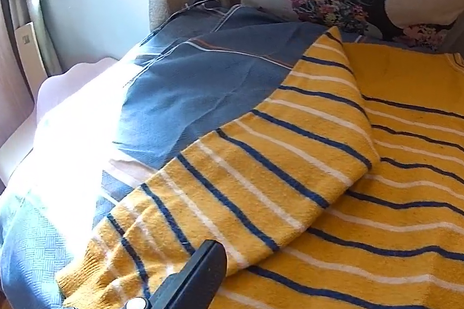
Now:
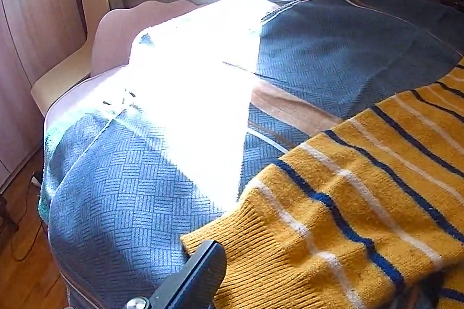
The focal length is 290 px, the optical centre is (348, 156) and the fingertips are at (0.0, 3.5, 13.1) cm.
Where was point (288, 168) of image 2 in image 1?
[112, 219]
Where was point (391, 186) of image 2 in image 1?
[163, 226]
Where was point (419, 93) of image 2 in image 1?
[222, 130]
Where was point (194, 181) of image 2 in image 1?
[65, 235]
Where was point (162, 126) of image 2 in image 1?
[47, 198]
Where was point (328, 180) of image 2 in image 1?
[131, 225]
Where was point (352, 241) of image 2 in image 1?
[137, 271]
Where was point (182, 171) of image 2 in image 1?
[58, 229]
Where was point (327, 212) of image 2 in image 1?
[123, 250]
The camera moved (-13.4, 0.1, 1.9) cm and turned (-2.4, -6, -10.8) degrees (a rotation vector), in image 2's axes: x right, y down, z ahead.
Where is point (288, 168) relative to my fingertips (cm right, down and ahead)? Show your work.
In image 1: (112, 219)
Lens distortion: too large to triangulate
Depth ≈ 16.2 cm
Right of the camera = (x − centre x) × depth ÷ focal length = (288 − 348) × 16.2 ÷ 290 = -3.4 cm
Down from the camera = (y − centre y) × depth ÷ focal length = (168 − 156) × 16.2 ÷ 290 = 0.7 cm
Offset = (right, down, depth) − fingertips = (-3.4, 0.7, 16.2) − (0.0, 3.5, 13.1) = (-3.4, -2.8, 3.1) cm
Between the fingers? no
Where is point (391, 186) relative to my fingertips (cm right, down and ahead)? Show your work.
In image 1: (163, 226)
Lens distortion: too large to triangulate
Depth ≈ 15.4 cm
Right of the camera = (x − centre x) × depth ÷ focal length = (391 − 348) × 15.4 ÷ 290 = 2.3 cm
Down from the camera = (y − centre y) × depth ÷ focal length = (186 − 156) × 15.4 ÷ 290 = 1.6 cm
Offset = (right, down, depth) − fingertips = (2.3, 1.6, 15.4) − (0.0, 3.5, 13.1) = (2.3, -1.9, 2.3) cm
Between the fingers? no
